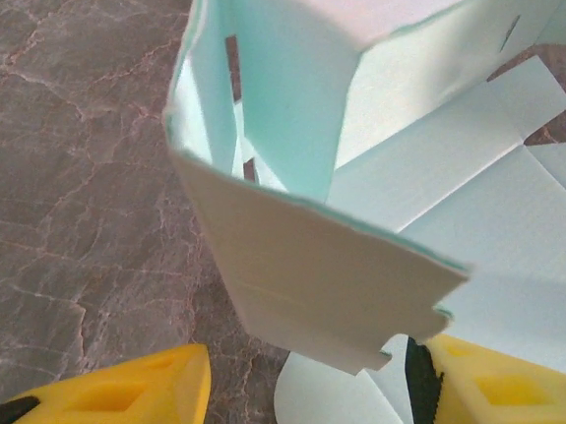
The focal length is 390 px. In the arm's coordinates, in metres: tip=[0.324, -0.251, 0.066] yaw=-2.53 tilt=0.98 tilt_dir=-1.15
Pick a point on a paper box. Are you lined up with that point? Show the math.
Paper box: pixel (396, 167)
Where the gripper would land if lowered straight down: (307, 351)
Gap right in the picture ≈ 0.061 m
Gap up in the picture ≈ 0.099 m
Picture right, in the arm's axes = (cos(yaw), sin(yaw)) = (cos(-2.53), sin(-2.53)) = (-0.819, -0.574)
Picture up, in the arm's axes = (-sin(yaw), cos(yaw)) = (0.574, -0.819)
Move = gap right × picture right + gap up × picture up = 0.061 × (-0.819, -0.574) + 0.099 × (0.574, -0.819) = (0.007, -0.116) m
Target = tip + move = (0.324, -0.251) + (0.007, -0.116) = (0.331, -0.367) m
Length of the move = √(0.007² + (-0.116)²) = 0.116 m
Lined up (within 0.02 m)? 0.116 ≥ 0.02, so no
